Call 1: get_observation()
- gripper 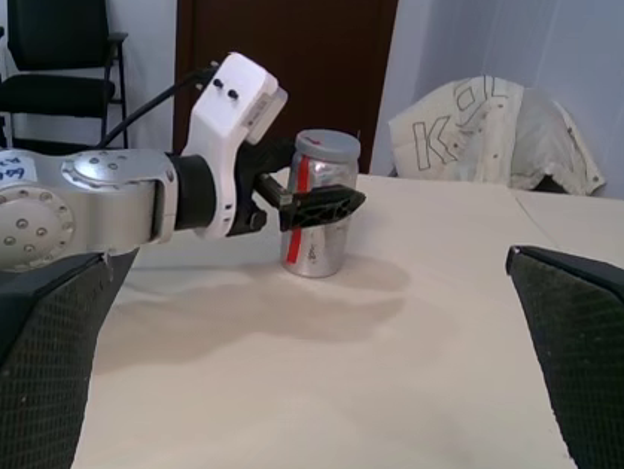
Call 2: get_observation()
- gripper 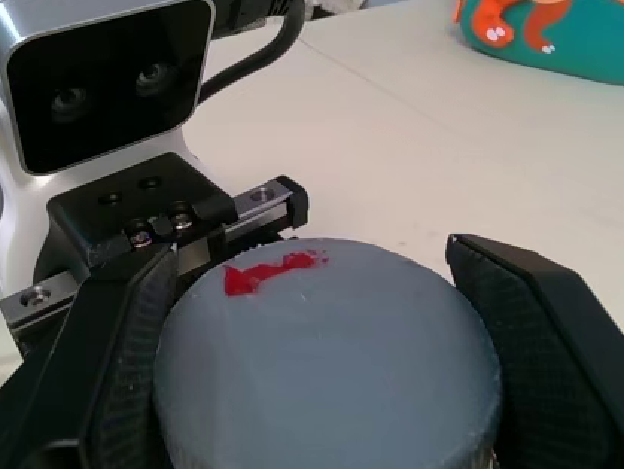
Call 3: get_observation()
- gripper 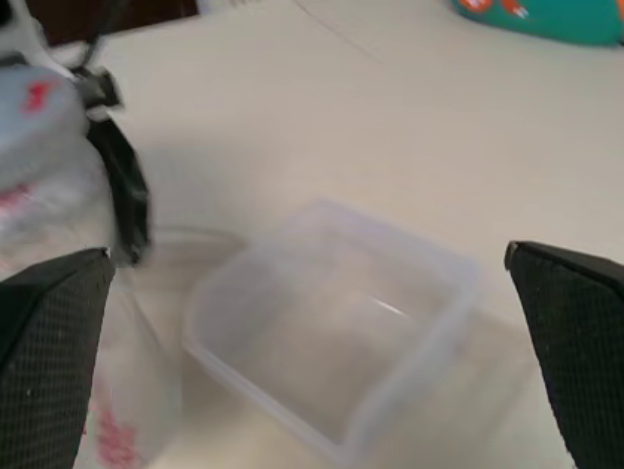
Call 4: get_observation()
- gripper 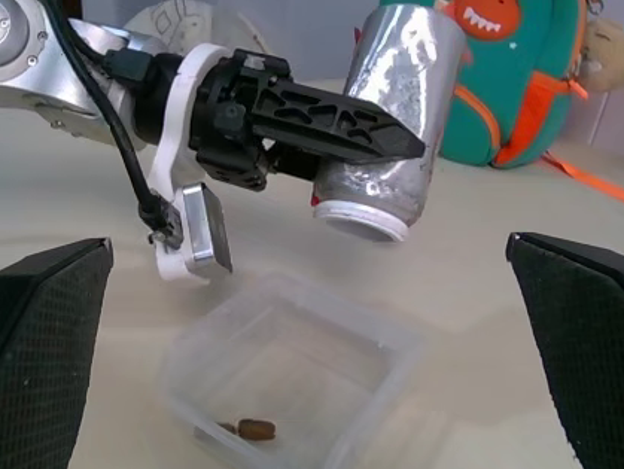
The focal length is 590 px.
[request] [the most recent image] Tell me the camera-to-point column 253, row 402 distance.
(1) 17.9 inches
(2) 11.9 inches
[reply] (2) 11.9 inches
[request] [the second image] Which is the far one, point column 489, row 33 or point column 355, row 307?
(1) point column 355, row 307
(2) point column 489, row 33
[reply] (2) point column 489, row 33
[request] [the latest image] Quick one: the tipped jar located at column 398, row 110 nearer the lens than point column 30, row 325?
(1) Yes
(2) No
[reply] (2) No
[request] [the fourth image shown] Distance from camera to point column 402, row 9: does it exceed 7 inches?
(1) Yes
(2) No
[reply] (1) Yes
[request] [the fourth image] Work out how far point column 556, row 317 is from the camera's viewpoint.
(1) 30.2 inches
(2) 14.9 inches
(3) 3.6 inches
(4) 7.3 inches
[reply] (3) 3.6 inches
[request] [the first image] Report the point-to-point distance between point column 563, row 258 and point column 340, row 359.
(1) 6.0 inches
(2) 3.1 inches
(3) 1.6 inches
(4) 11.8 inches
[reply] (4) 11.8 inches
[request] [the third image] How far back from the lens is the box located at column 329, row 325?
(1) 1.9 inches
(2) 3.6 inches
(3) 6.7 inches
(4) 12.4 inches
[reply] (4) 12.4 inches
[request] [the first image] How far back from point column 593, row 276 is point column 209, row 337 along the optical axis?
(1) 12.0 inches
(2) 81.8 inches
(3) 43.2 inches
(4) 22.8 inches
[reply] (1) 12.0 inches
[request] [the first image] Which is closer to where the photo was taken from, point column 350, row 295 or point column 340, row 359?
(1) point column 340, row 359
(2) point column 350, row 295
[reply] (1) point column 340, row 359
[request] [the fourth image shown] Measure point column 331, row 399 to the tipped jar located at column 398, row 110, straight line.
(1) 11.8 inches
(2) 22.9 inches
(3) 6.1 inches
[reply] (3) 6.1 inches
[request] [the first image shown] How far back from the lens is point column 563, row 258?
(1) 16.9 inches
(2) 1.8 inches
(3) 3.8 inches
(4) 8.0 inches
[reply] (3) 3.8 inches
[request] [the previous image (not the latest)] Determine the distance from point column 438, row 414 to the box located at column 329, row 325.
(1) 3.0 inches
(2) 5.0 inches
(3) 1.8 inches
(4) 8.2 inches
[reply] (1) 3.0 inches
